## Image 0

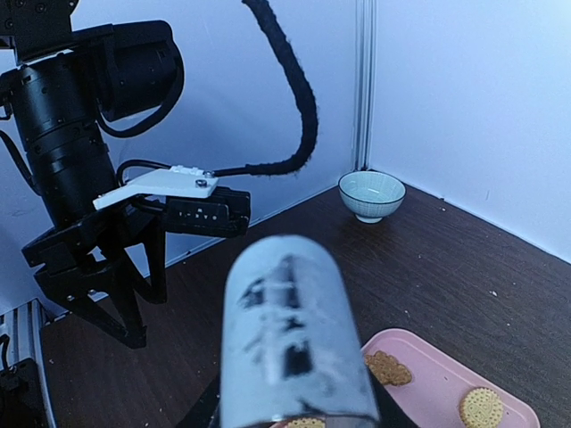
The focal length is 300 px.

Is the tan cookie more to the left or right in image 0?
Right

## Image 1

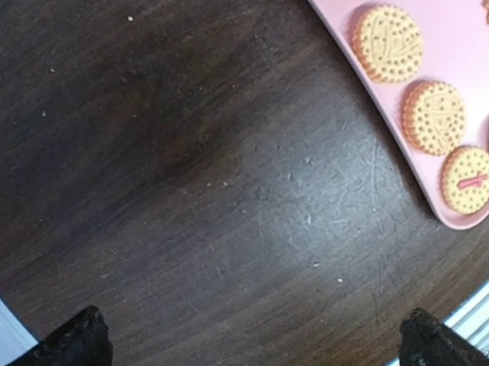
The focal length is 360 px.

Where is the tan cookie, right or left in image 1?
Right

